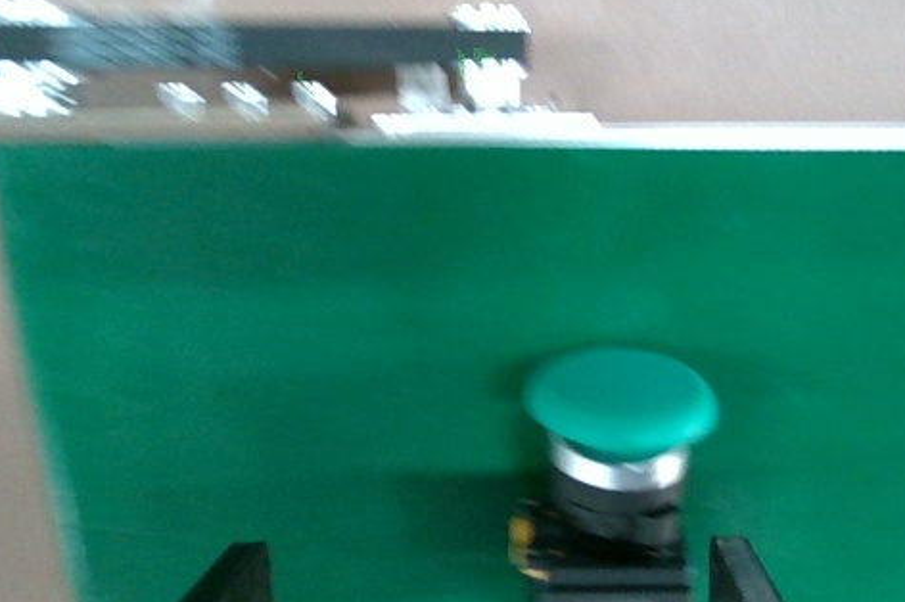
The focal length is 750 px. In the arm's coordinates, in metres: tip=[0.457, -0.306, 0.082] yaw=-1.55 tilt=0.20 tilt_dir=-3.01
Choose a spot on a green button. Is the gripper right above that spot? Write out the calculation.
Green button: at (626, 405)
Going straight down, the gripper lands at: (496, 514)
Error right in the picture ≈ 0.030 m
Error up in the picture ≈ 0.032 m
Picture right, in the arm's axes = (cos(yaw), sin(yaw)) = (cos(-1.55), sin(-1.55)) = (0.021, -1.000)
Picture up, in the arm's axes = (-sin(yaw), cos(yaw)) = (1.000, 0.021)
Move = error right * picture right + error up * picture up = 0.030 * (0.021, -1.000) + 0.032 * (1.000, 0.021) = (0.033, -0.029) m
New position = tip + move = (0.457, -0.306) + (0.033, -0.029) = (0.490, -0.335) m
Length of the move = sqrt(0.033^2 + (-0.029)^2) = 0.044 m
Lined up (within 0.02 m)? 0.044 >= 0.02, so no
